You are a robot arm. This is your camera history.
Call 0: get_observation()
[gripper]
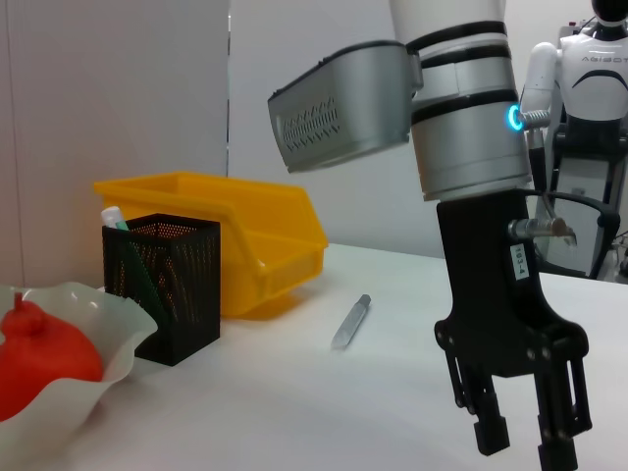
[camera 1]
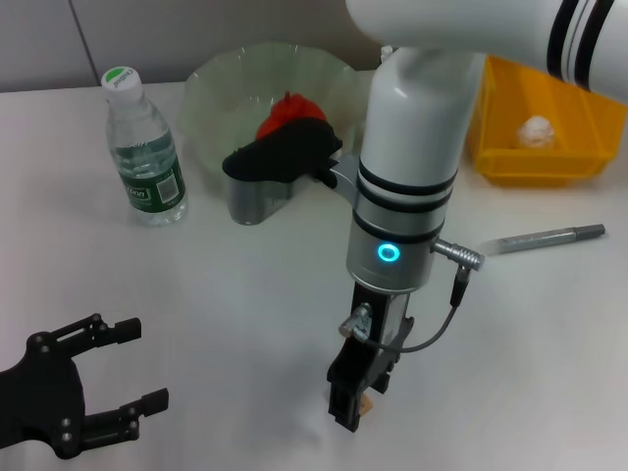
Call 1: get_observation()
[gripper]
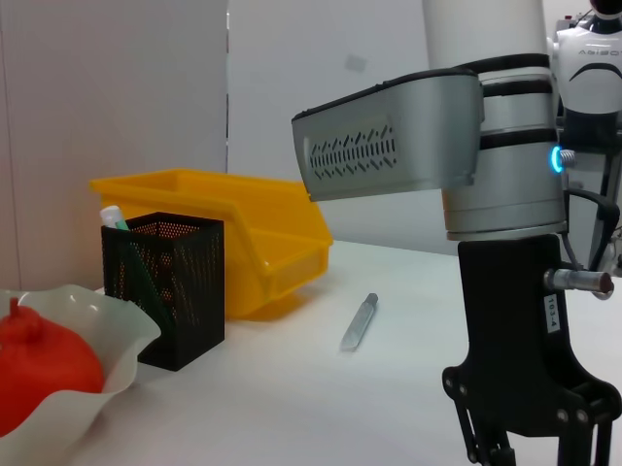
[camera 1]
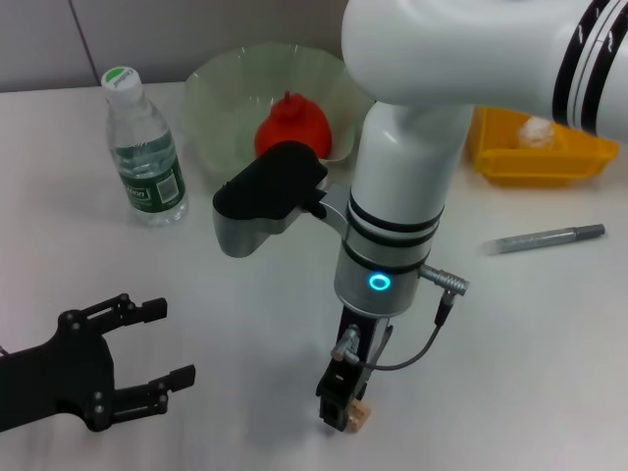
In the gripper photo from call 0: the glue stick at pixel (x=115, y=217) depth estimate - 492 mm.
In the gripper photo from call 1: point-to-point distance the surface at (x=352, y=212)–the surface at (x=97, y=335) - 523 mm.
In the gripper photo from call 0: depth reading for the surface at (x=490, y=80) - 281 mm.
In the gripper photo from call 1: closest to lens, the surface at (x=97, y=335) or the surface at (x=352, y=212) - The surface at (x=97, y=335).
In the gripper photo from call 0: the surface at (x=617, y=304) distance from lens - 692 mm.
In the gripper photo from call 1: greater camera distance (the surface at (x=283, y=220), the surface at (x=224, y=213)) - The surface at (x=283, y=220).
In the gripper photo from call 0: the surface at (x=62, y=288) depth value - 500 mm.
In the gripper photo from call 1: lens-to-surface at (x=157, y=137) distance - 763 mm.
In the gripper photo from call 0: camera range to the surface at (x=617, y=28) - 2000 mm.
